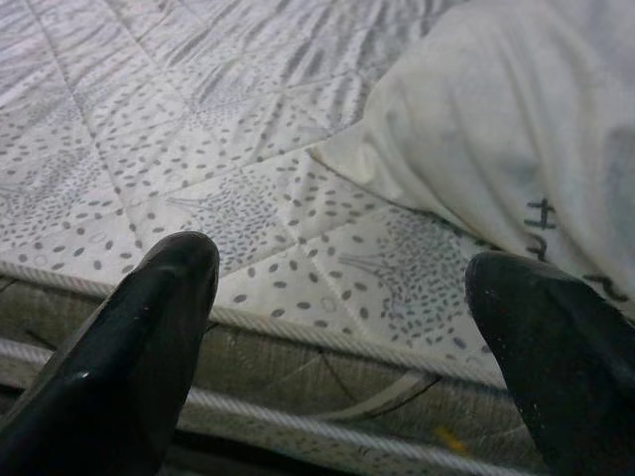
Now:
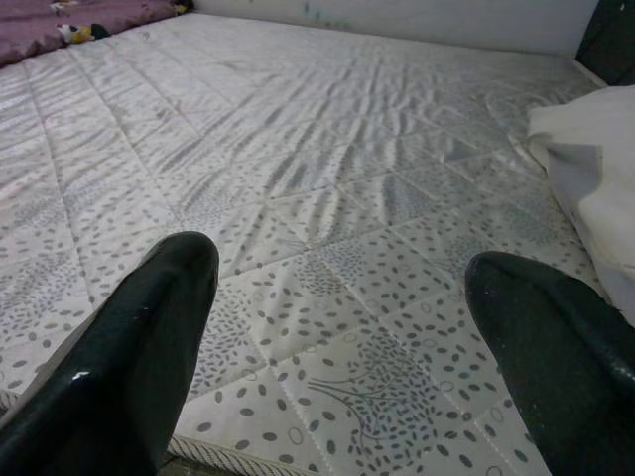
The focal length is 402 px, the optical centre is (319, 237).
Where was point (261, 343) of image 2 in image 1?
[289, 224]
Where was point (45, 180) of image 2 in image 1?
[52, 79]
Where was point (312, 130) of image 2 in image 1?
[327, 15]
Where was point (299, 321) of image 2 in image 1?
[326, 203]
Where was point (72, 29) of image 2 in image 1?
out of view
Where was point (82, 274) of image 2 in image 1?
[104, 167]
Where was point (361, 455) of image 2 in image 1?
[394, 320]
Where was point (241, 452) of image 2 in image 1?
[277, 319]
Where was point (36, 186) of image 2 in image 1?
[44, 86]
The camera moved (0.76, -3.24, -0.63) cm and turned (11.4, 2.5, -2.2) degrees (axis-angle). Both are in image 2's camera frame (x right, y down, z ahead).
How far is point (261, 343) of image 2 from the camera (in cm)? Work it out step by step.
Same point in image 1: (289, 224)
Lens distortion: small
Corrected for the turn = (289, 224) rotated by (-11.4, -2.5, 2.2) degrees = (270, 303)
Parallax in y = 303 - 343 = -40 px
Pixels from centre = 303 - 237 = 66 px
Depth = (focal length * move down - pixels from centre * move ahead) / parallax = (402 * (-3.24) - 66 * (-0.63)) / (-40) = (-1302.48 - (-41.58)) / (-40) = -1260.9 / (-40) = 31.5 cm
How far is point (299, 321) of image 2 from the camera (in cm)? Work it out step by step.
Same point in image 1: (326, 203)
Lens distortion: small
Corrected for the turn = (326, 203) rotated by (-11.4, -2.5, 2.2) degrees = (308, 283)
Parallax in y = 283 - 321 = -38 px
Pixels from centre = 283 - 237 = 46 px
Depth = (focal length * move down - pixels from centre * move ahead) / parallax = (402 * (-3.24) - 46 * (-0.63)) / (-38) = (-1302.48 - (-28.98)) / (-38) = -1273.5 / (-38) = 33.5 cm
